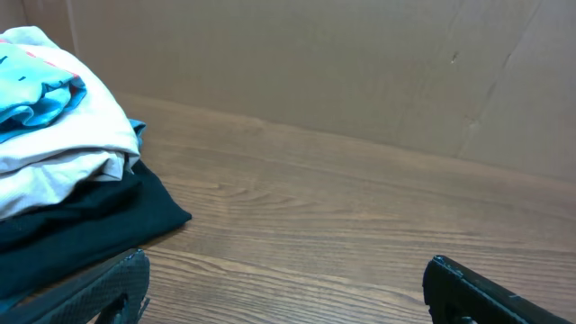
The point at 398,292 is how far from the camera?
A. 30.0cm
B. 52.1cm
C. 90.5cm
A
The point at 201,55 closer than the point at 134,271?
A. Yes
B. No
B
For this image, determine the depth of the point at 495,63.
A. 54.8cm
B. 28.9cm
A
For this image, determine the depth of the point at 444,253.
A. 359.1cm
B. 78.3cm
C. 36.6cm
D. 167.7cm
C
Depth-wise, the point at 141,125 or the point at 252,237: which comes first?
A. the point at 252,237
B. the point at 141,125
A
